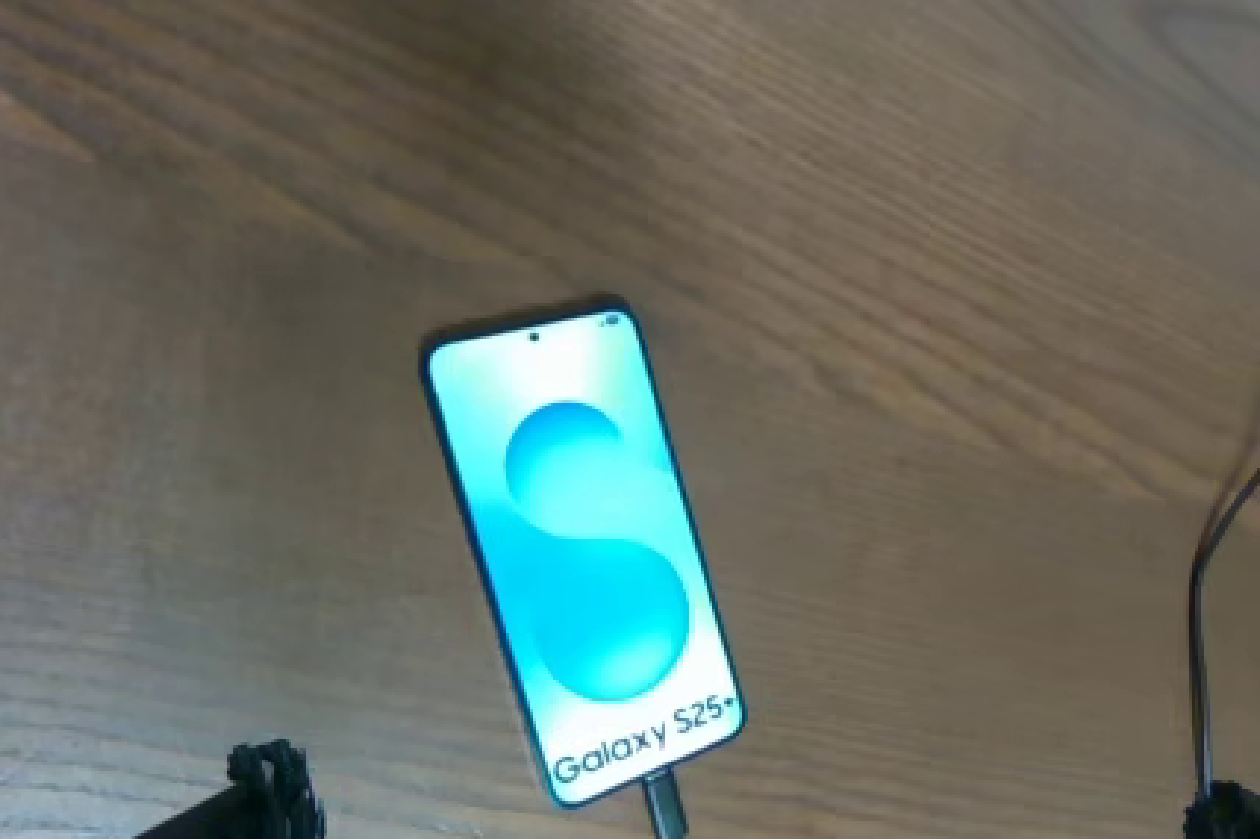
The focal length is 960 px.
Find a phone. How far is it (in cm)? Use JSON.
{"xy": [537, 375], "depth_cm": 31.1}
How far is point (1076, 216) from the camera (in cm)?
44.7
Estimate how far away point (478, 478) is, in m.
0.302
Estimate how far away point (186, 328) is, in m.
0.273
